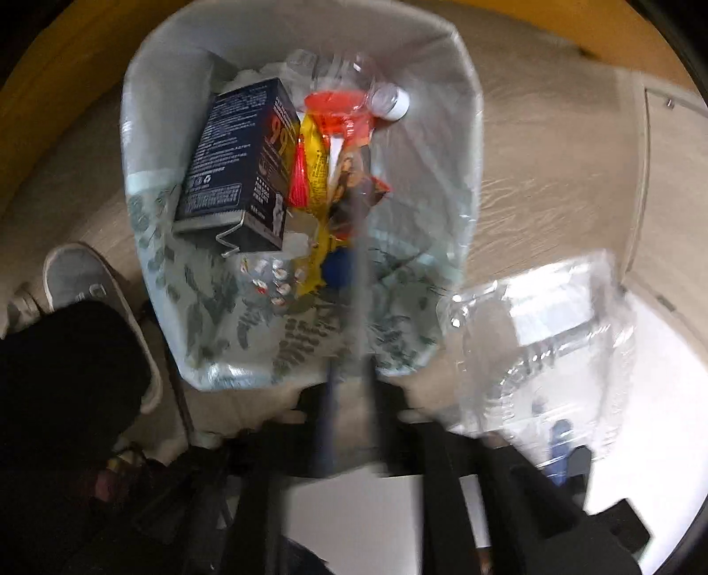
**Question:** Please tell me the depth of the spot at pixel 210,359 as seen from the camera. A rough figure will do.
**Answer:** That's 19 cm.

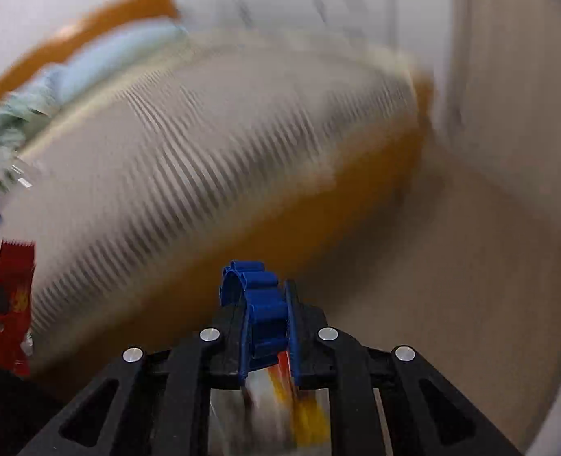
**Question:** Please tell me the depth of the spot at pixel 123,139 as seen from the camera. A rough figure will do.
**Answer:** That's 41 cm.

